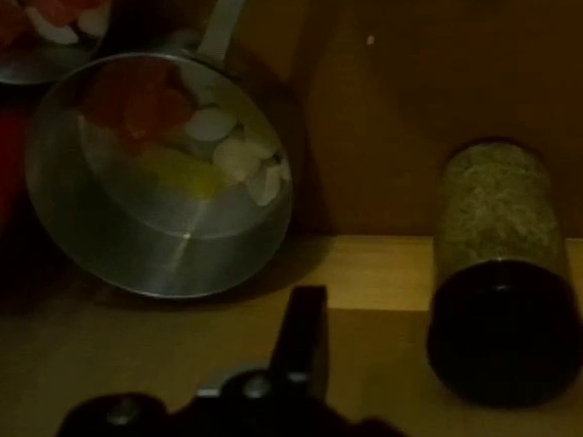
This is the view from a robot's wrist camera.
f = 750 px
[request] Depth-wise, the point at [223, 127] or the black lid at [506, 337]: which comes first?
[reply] black lid at [506, 337]
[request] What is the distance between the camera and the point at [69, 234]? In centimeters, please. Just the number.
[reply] 27.2
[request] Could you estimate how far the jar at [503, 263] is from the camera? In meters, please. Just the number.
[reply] 0.217
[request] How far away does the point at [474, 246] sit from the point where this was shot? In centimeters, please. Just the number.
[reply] 22.7
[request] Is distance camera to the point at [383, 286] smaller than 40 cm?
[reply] yes
